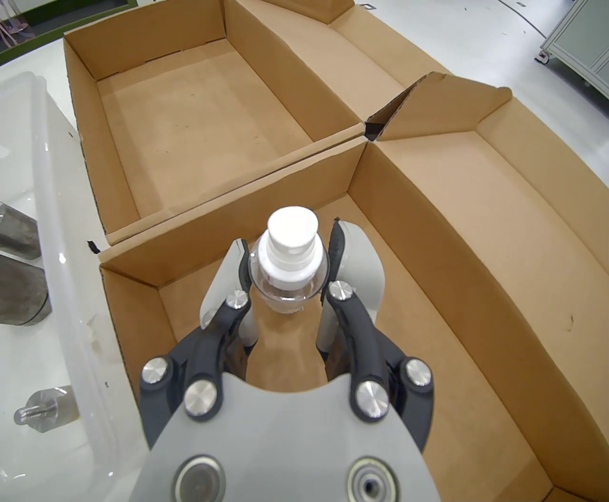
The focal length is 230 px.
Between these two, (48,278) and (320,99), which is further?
(320,99)

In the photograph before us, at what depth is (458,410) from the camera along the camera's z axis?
0.17 meters

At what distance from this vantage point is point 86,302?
11.2 centimetres

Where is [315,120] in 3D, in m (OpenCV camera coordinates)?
(0.019, -0.128, 0.242)

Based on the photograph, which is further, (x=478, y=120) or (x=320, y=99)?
(x=478, y=120)

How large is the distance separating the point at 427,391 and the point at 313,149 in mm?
162

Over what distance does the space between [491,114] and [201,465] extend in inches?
15.64

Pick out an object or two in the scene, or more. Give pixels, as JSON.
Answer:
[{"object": "small clear bottle", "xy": [292, 240]}]

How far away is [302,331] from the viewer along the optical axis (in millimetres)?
186

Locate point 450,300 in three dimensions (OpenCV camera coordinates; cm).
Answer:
(12.5, 4.9, 17.8)

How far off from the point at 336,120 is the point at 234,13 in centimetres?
23.6

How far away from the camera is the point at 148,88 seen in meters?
0.29

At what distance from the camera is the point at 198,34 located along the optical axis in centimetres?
31.8

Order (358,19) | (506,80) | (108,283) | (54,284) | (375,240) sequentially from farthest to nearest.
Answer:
(506,80)
(358,19)
(375,240)
(108,283)
(54,284)

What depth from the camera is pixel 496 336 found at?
0.15m

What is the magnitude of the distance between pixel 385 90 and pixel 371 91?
0.06 m

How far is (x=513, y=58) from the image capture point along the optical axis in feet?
4.87

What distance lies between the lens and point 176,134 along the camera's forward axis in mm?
262
